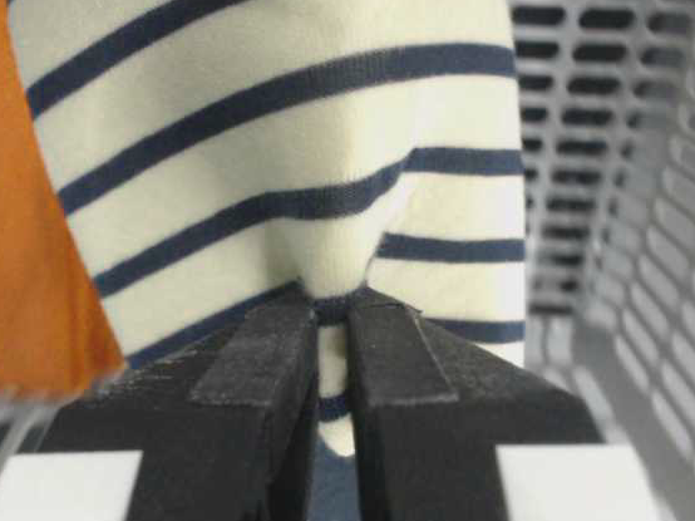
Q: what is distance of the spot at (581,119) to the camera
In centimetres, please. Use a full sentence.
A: The spot at (581,119) lies at roughly 34.8 cm from the camera.
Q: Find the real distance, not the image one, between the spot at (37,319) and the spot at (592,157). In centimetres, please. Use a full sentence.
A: In the real scene, the spot at (37,319) and the spot at (592,157) are separated by 24.0 cm, point to point.
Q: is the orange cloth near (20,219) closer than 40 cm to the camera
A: Yes.
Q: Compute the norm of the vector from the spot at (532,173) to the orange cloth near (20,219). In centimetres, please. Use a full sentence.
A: The orange cloth near (20,219) lies at a distance from the spot at (532,173) of about 21.2 cm.
